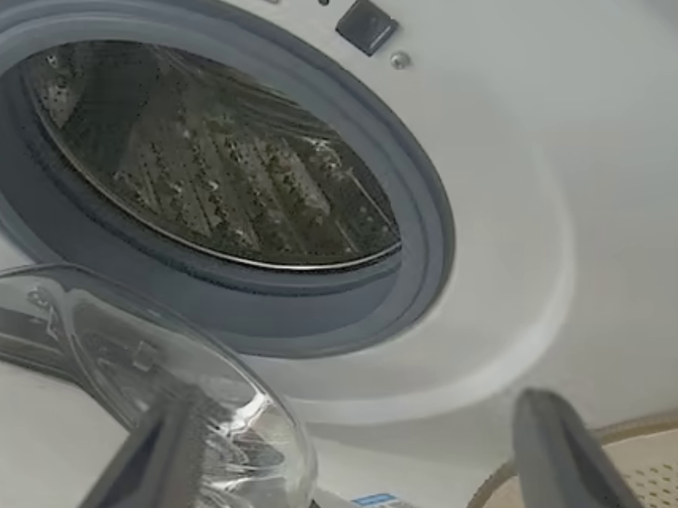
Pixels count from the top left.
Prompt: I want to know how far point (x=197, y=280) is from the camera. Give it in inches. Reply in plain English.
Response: 26.2 inches, roughly.

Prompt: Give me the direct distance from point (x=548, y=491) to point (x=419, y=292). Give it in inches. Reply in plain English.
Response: I'd say 16.9 inches.

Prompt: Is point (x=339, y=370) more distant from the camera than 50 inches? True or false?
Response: false

